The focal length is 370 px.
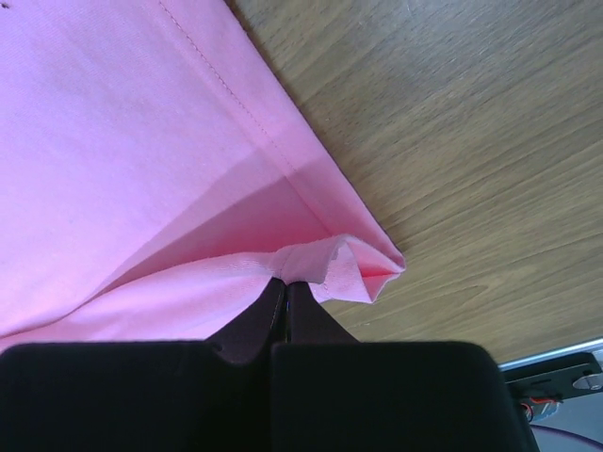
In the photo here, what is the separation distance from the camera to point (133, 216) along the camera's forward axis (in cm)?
18.9

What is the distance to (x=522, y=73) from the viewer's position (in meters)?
0.134

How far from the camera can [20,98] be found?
0.143 metres

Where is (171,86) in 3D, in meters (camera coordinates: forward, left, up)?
(0.140, 0.051, 0.054)

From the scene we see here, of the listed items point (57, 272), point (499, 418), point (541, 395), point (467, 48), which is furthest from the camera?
point (541, 395)

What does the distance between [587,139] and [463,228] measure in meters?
0.065

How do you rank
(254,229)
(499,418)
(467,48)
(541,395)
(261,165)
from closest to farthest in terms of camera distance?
(499,418) < (467,48) < (261,165) < (254,229) < (541,395)

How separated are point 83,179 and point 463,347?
0.185m

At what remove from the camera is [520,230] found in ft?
0.631

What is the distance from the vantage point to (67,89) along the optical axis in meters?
0.141

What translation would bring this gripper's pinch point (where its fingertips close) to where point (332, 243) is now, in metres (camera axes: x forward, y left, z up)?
(0.002, -0.017, 0.013)

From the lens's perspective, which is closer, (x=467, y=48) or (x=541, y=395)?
(x=467, y=48)

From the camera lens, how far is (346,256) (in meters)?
0.174

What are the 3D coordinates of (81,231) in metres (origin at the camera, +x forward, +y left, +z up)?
(0.197, 0.119, -0.002)

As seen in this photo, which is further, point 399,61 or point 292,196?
point 292,196

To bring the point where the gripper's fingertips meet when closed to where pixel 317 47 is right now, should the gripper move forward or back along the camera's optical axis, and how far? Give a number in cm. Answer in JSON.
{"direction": "back", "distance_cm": 2.1}

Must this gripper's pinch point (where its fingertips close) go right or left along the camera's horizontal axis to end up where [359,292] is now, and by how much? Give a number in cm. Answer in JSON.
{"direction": "right", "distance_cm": 3.5}

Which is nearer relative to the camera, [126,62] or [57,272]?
[126,62]

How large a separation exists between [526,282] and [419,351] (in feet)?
0.751

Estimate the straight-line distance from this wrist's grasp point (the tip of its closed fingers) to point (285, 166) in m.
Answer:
0.050

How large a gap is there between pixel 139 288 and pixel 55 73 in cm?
12.9

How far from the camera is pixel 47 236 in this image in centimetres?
20.1

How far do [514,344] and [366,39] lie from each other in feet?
0.851

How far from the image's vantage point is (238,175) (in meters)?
0.169

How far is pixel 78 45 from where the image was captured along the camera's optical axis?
0.421ft

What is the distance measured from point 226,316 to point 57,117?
14.3cm

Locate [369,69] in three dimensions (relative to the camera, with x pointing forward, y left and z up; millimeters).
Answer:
(133, -24, 58)
